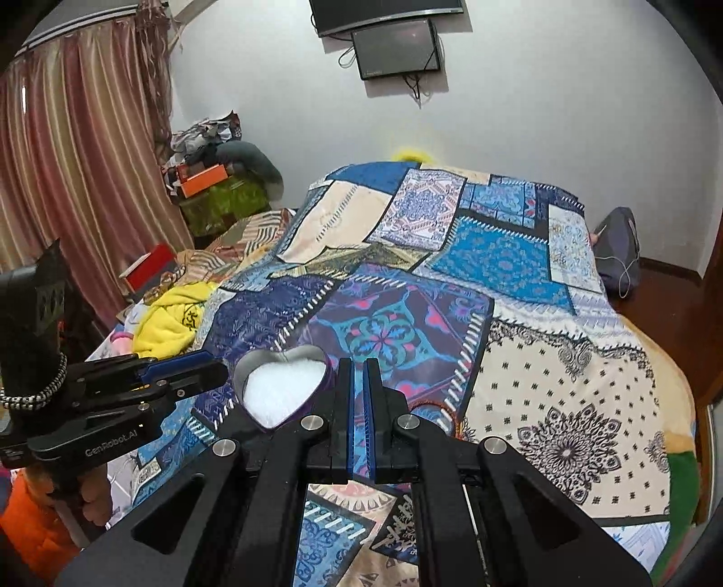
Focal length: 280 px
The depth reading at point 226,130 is 137.9 centimetres.
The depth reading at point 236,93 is 135.4 centimetres.
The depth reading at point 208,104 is 146.1 centimetres.
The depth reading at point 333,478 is 6.6 centimetres.
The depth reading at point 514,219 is 55.0 centimetres.
